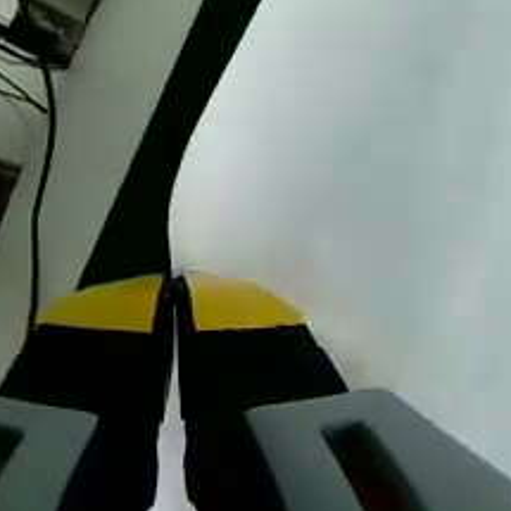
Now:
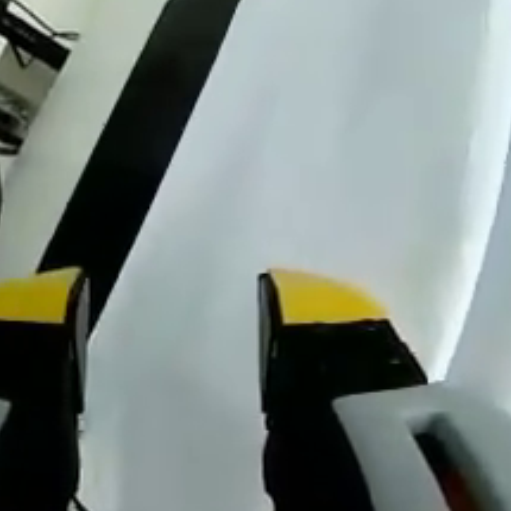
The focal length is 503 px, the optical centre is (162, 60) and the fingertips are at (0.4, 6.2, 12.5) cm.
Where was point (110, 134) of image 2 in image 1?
[205, 16]
